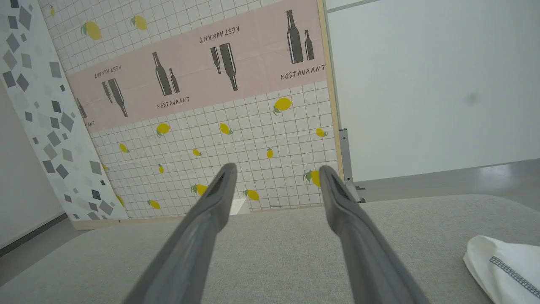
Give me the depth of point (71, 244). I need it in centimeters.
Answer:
54.2 centimeters.
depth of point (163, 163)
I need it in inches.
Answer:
42.6 inches.
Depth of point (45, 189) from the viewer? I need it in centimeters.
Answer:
160.0 centimeters.
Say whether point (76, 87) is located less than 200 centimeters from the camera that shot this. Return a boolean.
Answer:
True
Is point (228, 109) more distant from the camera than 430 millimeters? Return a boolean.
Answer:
True
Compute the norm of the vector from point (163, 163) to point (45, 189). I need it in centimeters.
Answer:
137.7 centimeters.
